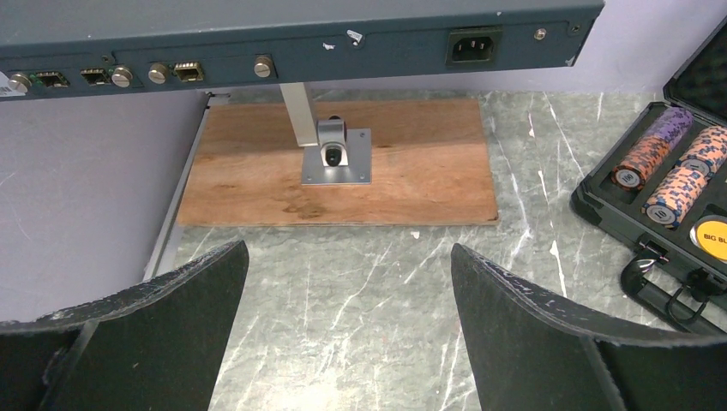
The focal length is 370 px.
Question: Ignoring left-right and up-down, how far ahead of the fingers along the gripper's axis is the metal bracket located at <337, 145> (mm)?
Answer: 297 millimeters

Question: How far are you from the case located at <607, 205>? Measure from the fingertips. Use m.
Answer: 0.422 meters

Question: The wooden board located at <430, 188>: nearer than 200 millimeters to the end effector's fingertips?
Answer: Nope

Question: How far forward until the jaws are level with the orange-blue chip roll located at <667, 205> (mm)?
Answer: 190 millimeters

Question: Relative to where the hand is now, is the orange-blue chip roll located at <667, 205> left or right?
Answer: Right

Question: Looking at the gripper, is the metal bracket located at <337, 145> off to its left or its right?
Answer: Left

